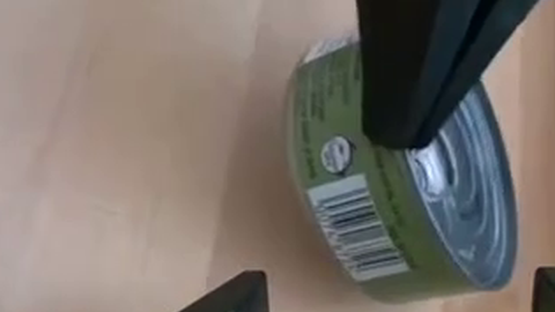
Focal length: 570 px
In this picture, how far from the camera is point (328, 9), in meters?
Roughly 0.204 m from the viewpoint.
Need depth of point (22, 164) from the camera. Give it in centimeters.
I'd estimate 13.7 cm.
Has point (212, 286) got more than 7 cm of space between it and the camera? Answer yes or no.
yes
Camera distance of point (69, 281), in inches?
Roughly 5.3 in.
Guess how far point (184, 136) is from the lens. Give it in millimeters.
161 mm.
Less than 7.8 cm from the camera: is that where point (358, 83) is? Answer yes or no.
no
